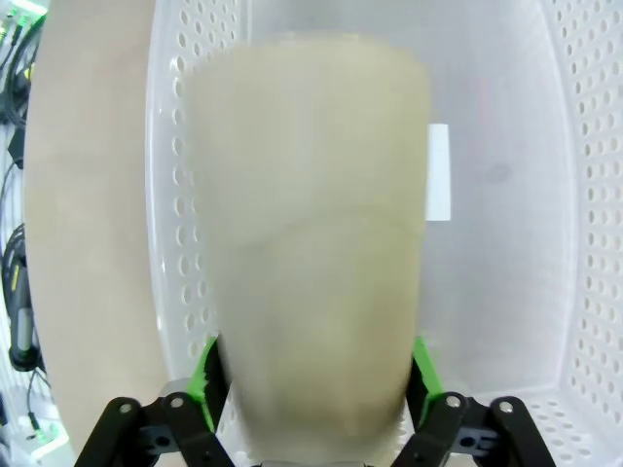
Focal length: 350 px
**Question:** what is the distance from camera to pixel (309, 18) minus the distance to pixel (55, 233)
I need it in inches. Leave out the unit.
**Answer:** -1.6

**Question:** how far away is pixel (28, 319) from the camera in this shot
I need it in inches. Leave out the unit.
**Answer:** 14.5

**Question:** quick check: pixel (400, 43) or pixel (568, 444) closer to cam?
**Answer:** pixel (568, 444)

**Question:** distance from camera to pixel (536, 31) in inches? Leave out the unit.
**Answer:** 6.1

